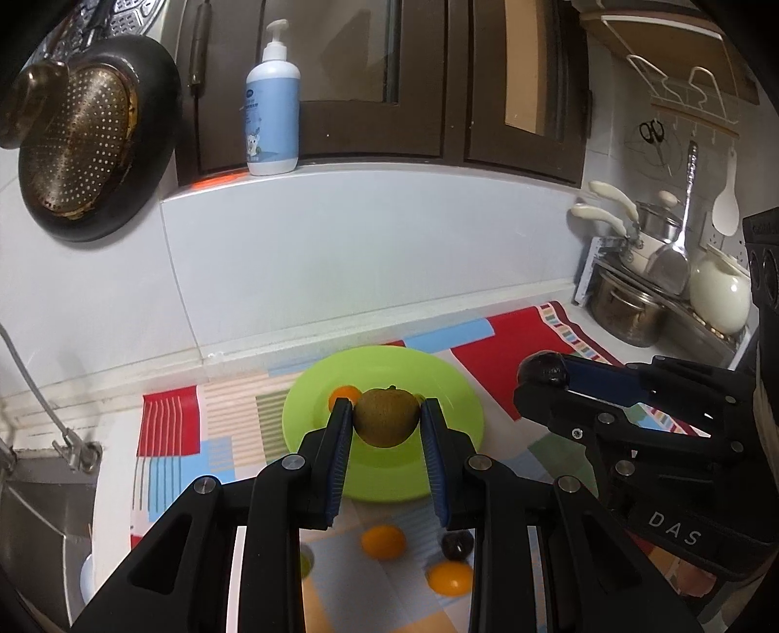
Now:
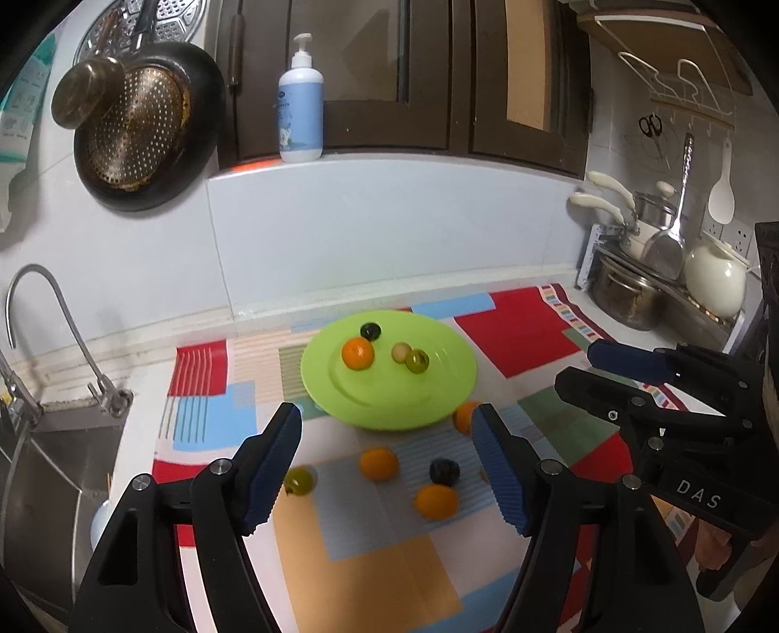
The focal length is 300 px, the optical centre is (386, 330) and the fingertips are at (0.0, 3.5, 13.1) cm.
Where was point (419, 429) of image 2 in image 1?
[426, 497]
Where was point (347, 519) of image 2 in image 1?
[354, 602]
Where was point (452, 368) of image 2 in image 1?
[454, 413]
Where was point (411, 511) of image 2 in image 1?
[423, 589]
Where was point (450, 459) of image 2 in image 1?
[463, 531]
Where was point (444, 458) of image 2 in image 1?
[457, 531]
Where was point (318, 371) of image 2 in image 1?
[302, 423]
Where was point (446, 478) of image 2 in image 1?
[460, 552]
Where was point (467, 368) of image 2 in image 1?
[472, 415]
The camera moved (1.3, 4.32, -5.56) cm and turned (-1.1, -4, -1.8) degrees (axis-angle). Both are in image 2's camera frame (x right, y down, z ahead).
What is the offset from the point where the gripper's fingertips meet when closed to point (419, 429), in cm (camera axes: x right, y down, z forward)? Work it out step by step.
Same point in image 1: (426, 497)
Lens distortion: too large to triangulate
Depth by eye ≈ 30.7 cm
Right of the camera ≈ 3.6 cm
Down from the camera ≈ 10.6 cm
From the fingertips = (right, down, depth) - fingertips = (3.6, 10.6, 30.7) - (0.0, 3.5, 13.1) = (3.6, 7.1, 17.6) cm
If I closed now, would that point be between the fingertips? no
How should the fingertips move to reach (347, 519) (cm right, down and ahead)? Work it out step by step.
Same point in image 1: (354, 602)
Lens distortion: too large to triangulate
Depth by eye ≈ 22.3 cm
Right of the camera ≈ -3.4 cm
Down from the camera ≈ 16.6 cm
From the fingertips = (right, down, depth) - fingertips = (-3.4, 16.6, 22.3) - (0.0, 3.5, 13.1) = (-3.4, 13.1, 9.2) cm
If I closed now, would that point be between the fingertips? no
